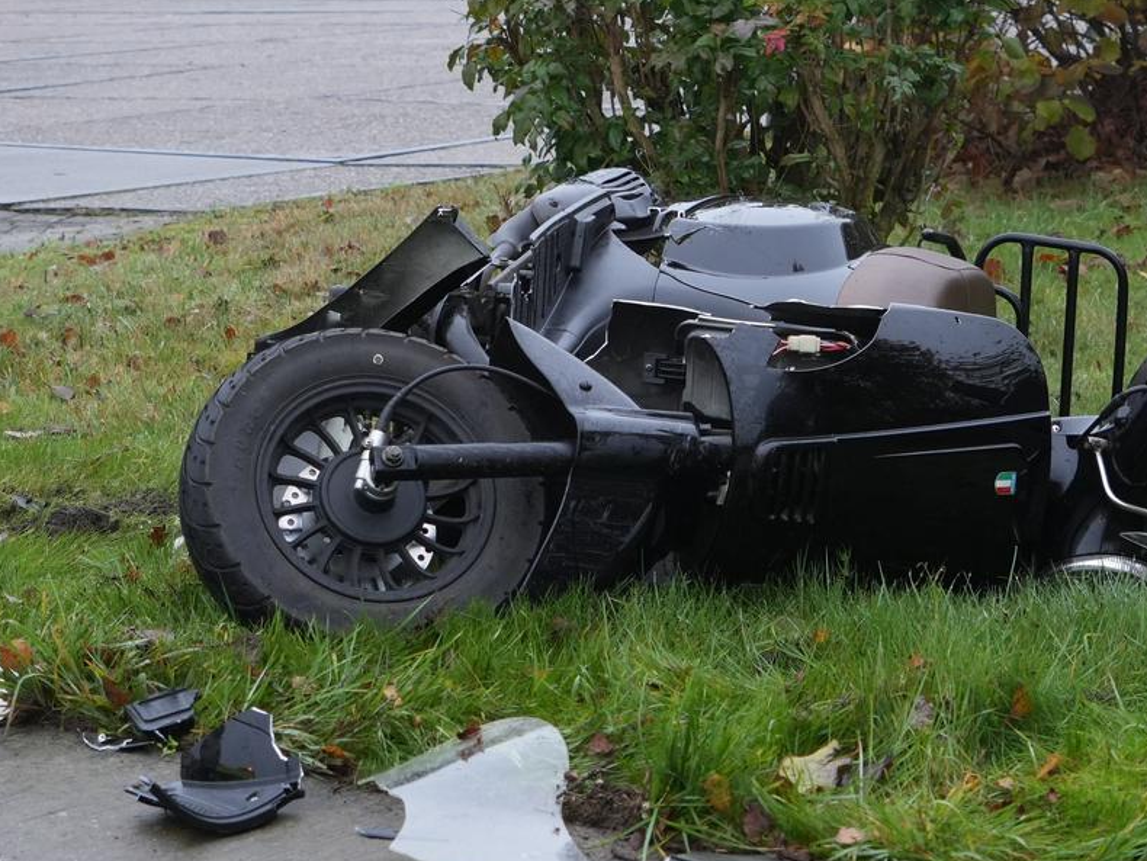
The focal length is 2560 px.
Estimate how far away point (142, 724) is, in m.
4.156
